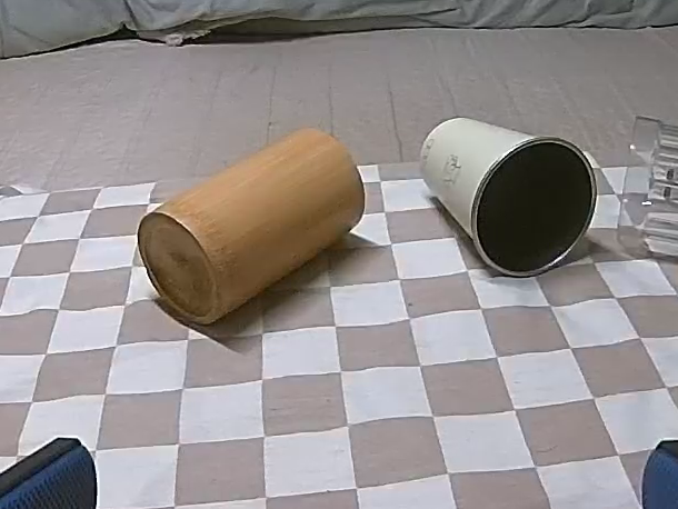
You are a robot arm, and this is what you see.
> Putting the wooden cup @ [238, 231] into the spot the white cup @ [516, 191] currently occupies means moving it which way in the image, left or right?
Right
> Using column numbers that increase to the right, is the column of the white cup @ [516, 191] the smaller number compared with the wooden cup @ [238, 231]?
No
